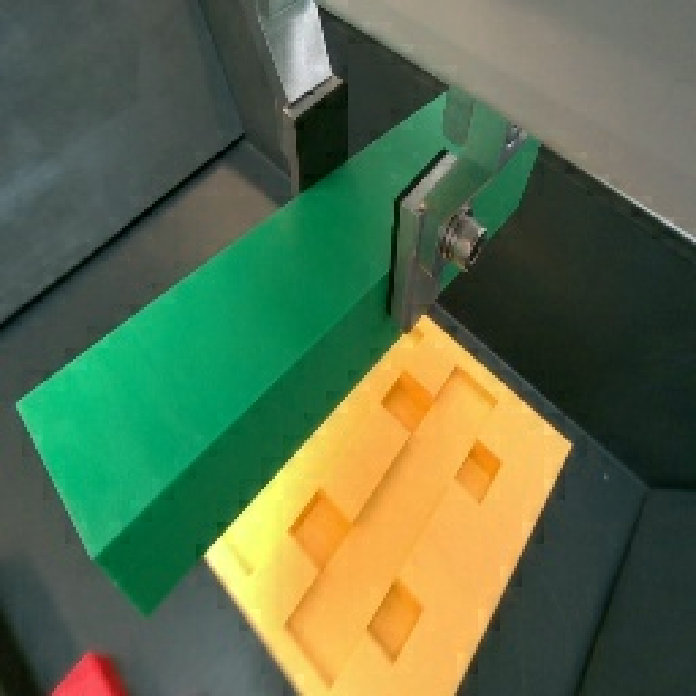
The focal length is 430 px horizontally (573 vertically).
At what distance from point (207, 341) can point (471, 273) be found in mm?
338

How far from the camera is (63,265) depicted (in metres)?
0.445

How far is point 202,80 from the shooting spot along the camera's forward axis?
51.6cm

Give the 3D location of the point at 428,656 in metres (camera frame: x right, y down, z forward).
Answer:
(0.055, 0.145, 0.263)

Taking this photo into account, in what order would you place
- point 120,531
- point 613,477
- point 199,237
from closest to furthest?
1. point 120,531
2. point 613,477
3. point 199,237

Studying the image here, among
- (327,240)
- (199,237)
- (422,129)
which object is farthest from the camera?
(199,237)

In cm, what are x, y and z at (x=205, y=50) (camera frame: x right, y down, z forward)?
(-16.5, -27.3, 51.4)

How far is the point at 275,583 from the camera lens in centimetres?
28.0

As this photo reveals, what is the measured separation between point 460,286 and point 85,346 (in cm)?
37.1

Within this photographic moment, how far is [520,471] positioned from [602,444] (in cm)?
12.4

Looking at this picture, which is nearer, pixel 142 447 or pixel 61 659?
pixel 142 447

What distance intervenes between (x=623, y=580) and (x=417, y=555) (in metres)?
0.175

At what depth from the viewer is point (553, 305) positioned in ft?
1.166

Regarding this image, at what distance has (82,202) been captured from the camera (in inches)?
17.82

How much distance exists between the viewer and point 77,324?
16.70 inches

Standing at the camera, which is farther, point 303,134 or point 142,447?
point 303,134

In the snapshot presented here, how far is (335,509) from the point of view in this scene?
312mm

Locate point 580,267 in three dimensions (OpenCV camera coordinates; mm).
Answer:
(185, -46, 325)

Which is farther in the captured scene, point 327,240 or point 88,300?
point 88,300

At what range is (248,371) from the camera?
0.102 meters

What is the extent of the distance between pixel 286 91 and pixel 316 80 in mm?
11

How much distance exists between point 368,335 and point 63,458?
0.265 feet

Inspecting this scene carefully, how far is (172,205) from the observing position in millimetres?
502
